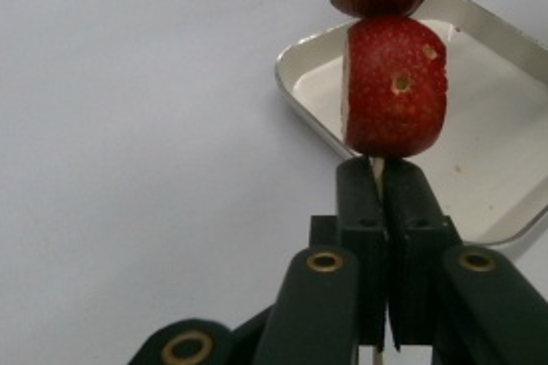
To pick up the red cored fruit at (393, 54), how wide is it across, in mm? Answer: 22mm
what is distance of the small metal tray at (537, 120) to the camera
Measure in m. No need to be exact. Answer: 0.24m
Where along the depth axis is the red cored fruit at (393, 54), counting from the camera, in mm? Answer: 88mm
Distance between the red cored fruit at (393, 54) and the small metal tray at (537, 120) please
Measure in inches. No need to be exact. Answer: 7in
